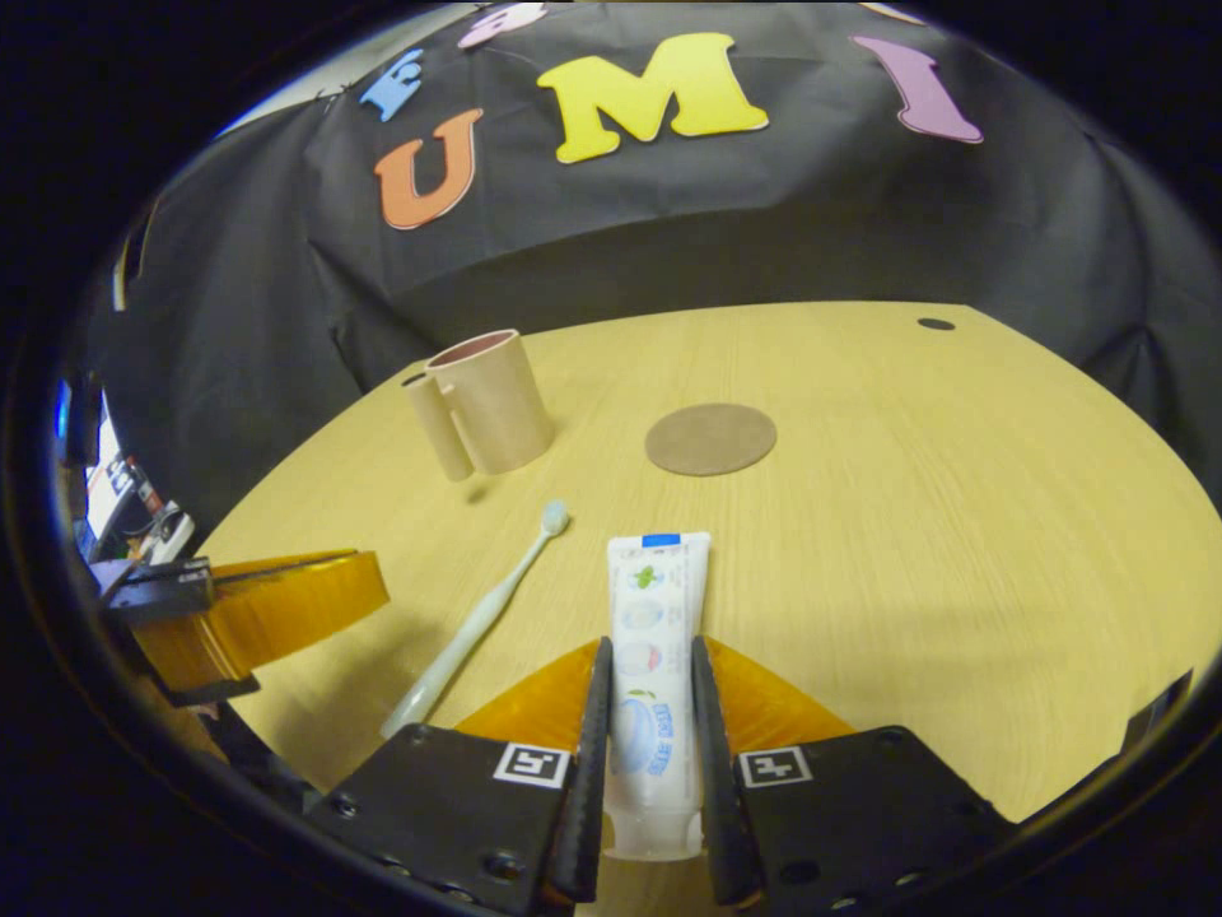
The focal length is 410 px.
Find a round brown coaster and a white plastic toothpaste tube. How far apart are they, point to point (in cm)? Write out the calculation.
Round brown coaster: at (710, 438), depth ≈ 28.0 cm
White plastic toothpaste tube: at (649, 637), depth ≈ 13.1 cm
Offset in the image plane ≈ 9.8 cm
Depth offset = 28.0 - 13.1 = 14.9 cm
Total distance = √(offset in the image plane² + depth offset²) = √(9.8² + 14.9²) = 17.8 cm
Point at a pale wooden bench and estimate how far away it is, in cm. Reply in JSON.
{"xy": [926, 508], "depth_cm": 18.3}
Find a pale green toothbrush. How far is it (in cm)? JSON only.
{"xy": [475, 624], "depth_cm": 17.0}
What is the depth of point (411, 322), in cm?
70.4
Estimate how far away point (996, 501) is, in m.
0.171
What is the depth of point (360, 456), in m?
0.395
